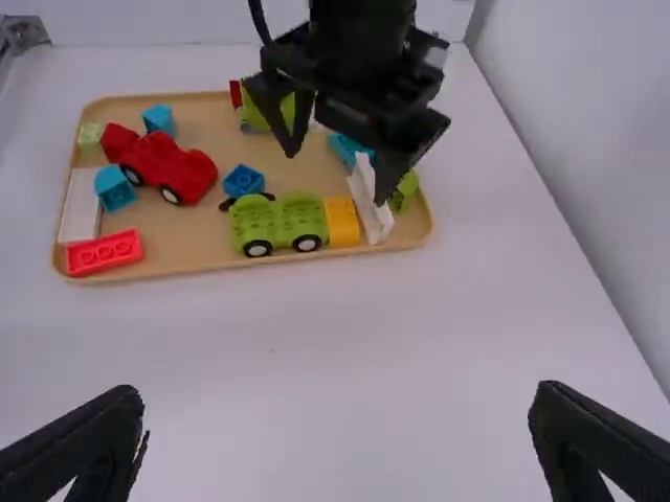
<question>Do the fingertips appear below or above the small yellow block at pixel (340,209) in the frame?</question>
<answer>below</answer>
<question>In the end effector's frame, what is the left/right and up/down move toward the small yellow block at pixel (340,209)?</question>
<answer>right 2 mm; down 72 mm</answer>
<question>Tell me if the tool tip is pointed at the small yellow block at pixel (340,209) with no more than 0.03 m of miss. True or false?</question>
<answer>false</answer>
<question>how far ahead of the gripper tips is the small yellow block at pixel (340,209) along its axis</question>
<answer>339 mm</answer>
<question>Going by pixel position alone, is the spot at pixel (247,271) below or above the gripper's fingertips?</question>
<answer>above</answer>
